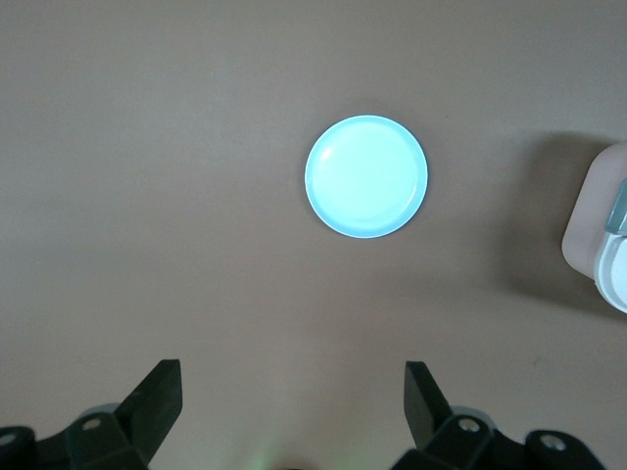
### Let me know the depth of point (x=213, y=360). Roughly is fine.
Estimated at 68 centimeters.

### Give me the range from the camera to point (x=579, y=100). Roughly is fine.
The depth is 55 centimeters.

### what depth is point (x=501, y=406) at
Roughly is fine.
Estimated at 64 centimeters.

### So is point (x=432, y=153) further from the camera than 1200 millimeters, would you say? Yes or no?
No

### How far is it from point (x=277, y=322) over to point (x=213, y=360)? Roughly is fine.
It comes to 14 centimeters.

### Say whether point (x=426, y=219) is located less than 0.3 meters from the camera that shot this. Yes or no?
No

